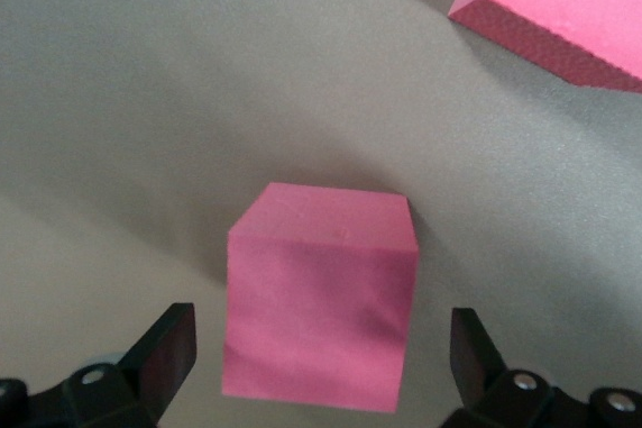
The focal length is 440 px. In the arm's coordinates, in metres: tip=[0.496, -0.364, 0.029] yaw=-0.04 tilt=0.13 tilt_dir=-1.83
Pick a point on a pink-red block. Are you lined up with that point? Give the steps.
Pink-red block: pixel (321, 296)
Going straight down, the gripper lands at: (324, 328)
Offset right in the image ≈ 0.003 m
Offset up in the image ≈ 0.027 m
Image right, in the arm's axes = (cos(yaw), sin(yaw)) = (cos(-0.04), sin(-0.04)) = (0.999, -0.040)
Image up, in the arm's axes = (-sin(yaw), cos(yaw)) = (0.040, 0.999)
Move = offset right × image right + offset up × image up = 0.003 × (0.999, -0.040) + 0.027 × (0.040, 0.999) = (0.004, 0.027) m
Goal = tip + move = (0.496, -0.364) + (0.004, 0.027) = (0.500, -0.337) m
Distance to move = √(0.004² + 0.027²) = 0.027 m
Lined up (within 0.02 m)? 0.027 ≥ 0.02, so no
